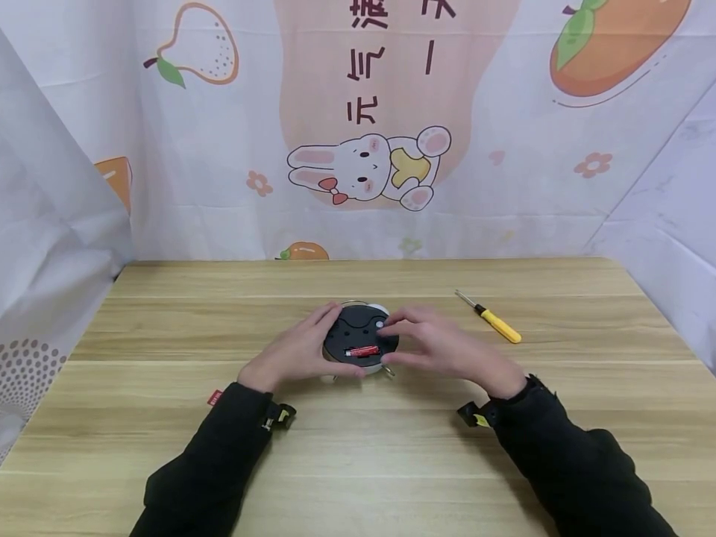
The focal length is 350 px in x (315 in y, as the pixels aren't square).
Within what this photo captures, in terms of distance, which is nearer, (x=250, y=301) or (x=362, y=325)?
(x=362, y=325)

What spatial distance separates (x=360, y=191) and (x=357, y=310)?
22.3cm

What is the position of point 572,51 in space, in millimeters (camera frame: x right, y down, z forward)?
(260, -294, 443)

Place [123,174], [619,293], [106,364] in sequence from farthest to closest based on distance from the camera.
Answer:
1. [619,293]
2. [106,364]
3. [123,174]

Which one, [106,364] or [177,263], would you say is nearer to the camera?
[106,364]

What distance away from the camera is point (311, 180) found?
56.7 cm

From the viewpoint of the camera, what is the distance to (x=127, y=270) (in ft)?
2.23

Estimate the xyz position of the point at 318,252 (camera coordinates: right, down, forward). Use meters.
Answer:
(-0.081, -0.036, 0.707)

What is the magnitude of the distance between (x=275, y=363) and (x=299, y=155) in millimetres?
341

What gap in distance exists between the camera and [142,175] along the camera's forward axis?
54.5 centimetres

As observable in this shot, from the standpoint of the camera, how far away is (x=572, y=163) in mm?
567

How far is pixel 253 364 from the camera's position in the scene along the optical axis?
0.44m

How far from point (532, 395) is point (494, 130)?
0.39 m

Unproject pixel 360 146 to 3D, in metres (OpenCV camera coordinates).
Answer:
(0.003, -0.206, 0.527)

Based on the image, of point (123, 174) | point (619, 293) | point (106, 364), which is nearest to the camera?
point (123, 174)

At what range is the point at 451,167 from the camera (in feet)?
1.81

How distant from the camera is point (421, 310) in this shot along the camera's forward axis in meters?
0.48

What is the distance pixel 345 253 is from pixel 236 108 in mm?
353

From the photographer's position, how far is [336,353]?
51.1cm

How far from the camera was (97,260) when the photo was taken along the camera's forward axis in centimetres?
60.0

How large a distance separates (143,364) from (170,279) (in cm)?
19.6

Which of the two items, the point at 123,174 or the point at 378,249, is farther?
the point at 378,249

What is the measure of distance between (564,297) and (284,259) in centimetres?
53.6
